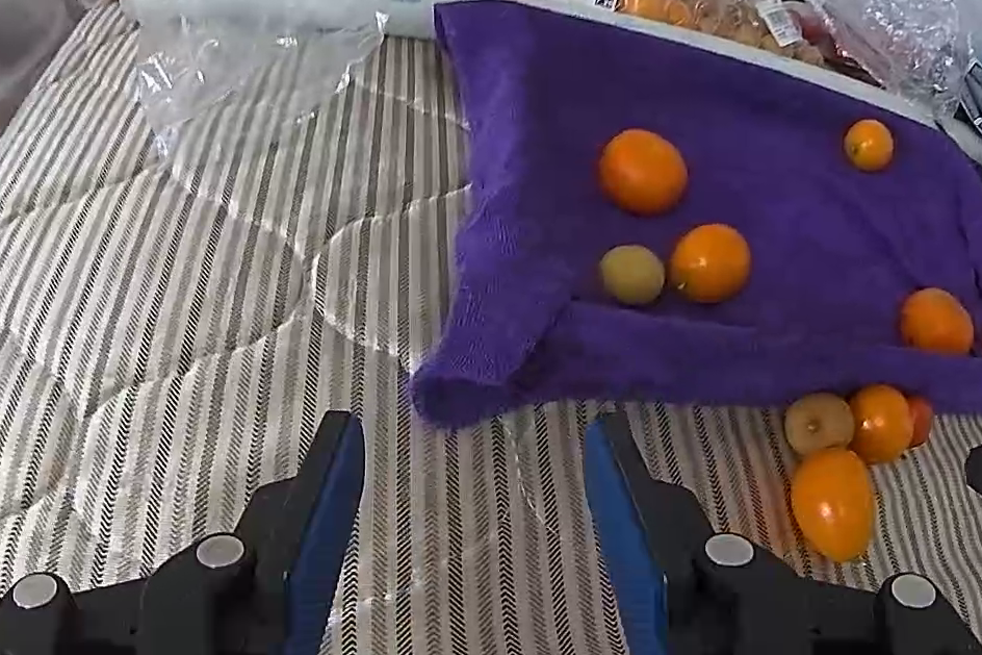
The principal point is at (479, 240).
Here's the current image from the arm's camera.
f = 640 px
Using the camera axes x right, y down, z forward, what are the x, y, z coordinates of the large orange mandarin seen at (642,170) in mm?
73, -41, 268

